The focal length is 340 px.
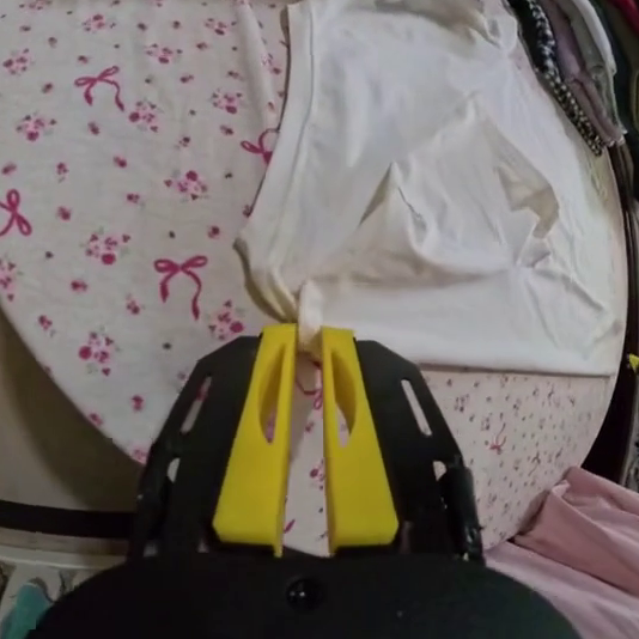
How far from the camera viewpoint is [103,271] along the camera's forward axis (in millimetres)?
161

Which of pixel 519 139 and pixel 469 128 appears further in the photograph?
pixel 519 139

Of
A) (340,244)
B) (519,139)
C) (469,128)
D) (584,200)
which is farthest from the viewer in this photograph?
(584,200)

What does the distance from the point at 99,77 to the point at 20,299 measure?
0.147 meters

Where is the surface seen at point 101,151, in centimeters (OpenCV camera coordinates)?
(-12.7, -10.0, 15.8)

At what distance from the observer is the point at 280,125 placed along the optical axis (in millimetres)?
215

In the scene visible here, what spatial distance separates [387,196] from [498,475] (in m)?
0.347

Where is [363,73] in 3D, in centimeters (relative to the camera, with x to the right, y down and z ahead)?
(4.2, -22.6, 26.2)

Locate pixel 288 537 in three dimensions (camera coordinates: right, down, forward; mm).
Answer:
(-21, 158, 212)

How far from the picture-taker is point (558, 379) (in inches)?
17.68

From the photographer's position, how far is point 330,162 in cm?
23.2

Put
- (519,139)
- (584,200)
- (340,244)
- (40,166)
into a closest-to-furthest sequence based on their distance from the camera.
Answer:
(40,166) < (340,244) < (519,139) < (584,200)

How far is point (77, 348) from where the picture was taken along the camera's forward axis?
0.152 metres

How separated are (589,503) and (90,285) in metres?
0.707

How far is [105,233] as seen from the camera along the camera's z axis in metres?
0.161

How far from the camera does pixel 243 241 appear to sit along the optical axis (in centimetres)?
20.3

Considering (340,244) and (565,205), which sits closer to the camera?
(340,244)

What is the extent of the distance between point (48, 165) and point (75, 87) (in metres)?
0.057

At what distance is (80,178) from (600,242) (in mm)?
958

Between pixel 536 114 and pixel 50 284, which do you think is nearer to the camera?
pixel 50 284

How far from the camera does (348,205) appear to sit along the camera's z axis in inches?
9.39

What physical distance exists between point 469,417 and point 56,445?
1194 millimetres

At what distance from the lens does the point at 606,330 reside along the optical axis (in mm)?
617
